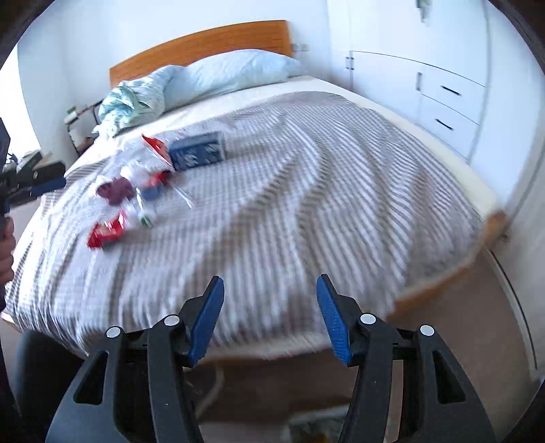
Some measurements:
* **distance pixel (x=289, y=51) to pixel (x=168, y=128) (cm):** 145.2
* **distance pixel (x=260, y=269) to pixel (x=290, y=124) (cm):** 47.1
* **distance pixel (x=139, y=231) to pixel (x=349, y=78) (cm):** 196.8
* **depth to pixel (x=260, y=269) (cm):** 25.3
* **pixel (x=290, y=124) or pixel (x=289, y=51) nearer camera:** pixel (x=290, y=124)
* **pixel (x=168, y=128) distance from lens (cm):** 76.2
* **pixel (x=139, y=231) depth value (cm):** 31.4
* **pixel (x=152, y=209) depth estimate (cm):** 36.4
